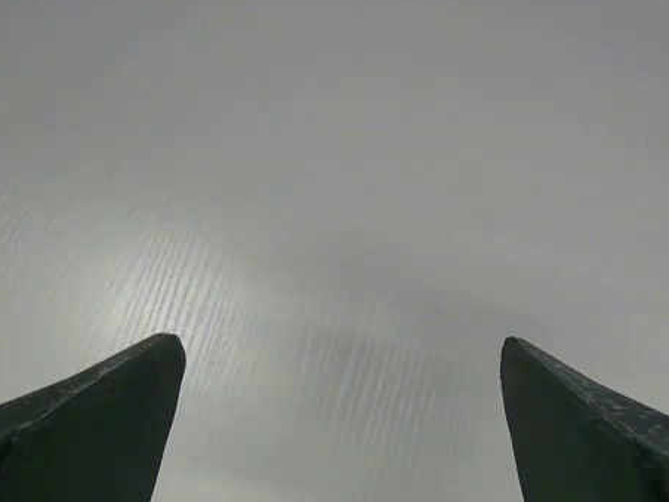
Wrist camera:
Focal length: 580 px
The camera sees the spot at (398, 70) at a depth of 0.38 meters.
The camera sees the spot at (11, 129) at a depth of 0.31 meters.
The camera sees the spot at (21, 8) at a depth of 0.35 meters.
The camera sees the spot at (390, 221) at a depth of 0.33 meters.
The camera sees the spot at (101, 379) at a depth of 0.11 meters.
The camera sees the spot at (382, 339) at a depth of 0.29 meters.
